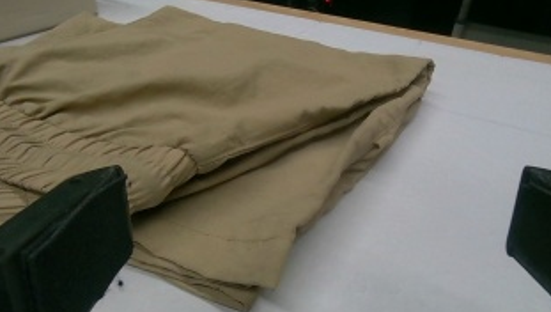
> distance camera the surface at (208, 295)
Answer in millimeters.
153
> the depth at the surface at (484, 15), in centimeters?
142.7
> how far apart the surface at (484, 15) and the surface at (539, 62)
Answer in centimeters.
125.2
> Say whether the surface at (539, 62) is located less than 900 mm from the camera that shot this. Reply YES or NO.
YES
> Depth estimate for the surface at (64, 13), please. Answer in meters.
0.422
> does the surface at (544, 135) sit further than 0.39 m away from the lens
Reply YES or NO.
NO
